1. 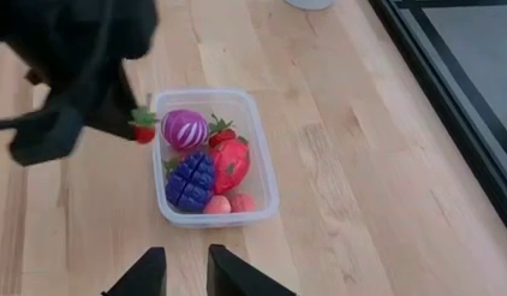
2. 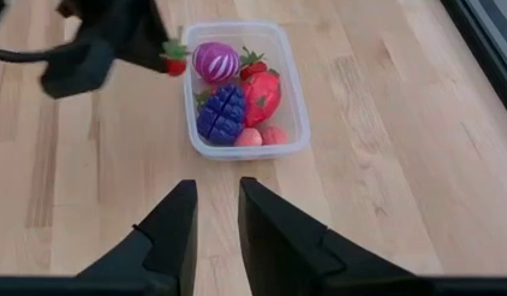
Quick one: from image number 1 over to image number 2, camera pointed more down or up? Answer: down
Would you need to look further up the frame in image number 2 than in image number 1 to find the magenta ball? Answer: yes
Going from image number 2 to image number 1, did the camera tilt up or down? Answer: up
